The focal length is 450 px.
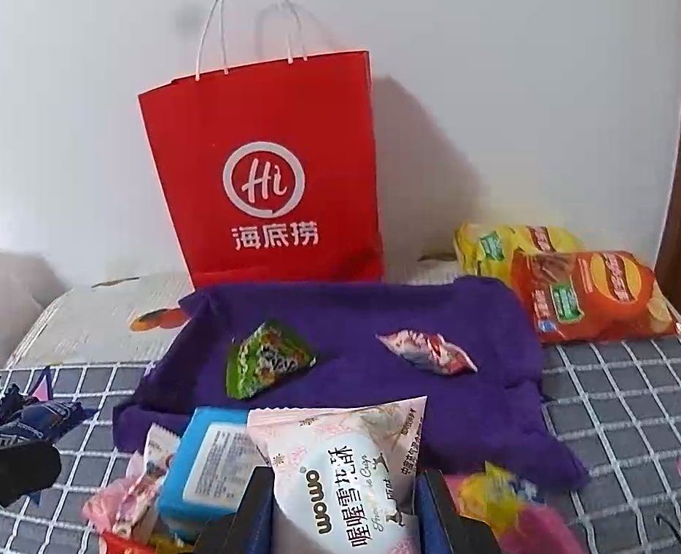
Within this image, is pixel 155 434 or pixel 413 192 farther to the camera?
pixel 413 192

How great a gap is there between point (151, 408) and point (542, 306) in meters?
0.380

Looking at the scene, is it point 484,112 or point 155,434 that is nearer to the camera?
point 155,434

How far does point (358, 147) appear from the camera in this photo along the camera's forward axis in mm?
431

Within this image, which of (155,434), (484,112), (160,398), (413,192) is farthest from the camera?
(413,192)

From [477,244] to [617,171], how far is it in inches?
10.62

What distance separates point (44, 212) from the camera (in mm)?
589

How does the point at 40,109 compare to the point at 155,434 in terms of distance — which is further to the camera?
the point at 40,109

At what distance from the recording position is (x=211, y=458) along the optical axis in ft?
0.880

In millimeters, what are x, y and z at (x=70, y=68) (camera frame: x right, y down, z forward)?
(-360, -304, 486)

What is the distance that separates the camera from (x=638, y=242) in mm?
603

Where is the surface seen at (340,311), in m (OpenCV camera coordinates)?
(0.000, 0.037, 0.483)

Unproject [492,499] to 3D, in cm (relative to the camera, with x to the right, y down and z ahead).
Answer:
(8.7, 12.2, 21.9)

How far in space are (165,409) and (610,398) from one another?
40.5 centimetres

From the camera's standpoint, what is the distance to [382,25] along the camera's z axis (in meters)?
0.479

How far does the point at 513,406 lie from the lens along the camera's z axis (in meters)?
0.331

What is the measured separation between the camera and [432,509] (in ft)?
0.300

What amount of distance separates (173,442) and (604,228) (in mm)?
634

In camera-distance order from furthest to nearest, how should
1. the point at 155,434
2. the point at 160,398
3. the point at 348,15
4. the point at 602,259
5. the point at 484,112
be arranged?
the point at 484,112 → the point at 348,15 → the point at 602,259 → the point at 160,398 → the point at 155,434

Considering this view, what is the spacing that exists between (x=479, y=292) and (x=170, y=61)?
464 millimetres

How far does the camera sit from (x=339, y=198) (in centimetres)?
45.8

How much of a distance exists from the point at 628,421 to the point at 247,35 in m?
0.578

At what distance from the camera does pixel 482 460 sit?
11.34 inches
